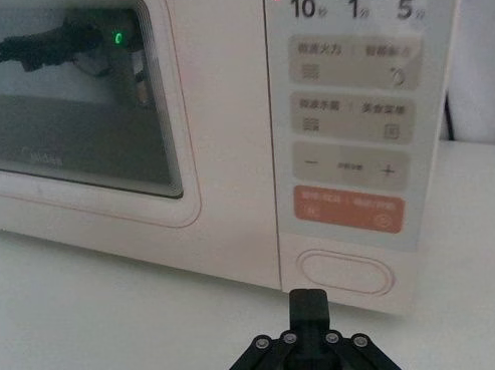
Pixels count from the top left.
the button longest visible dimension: 0.06 metres
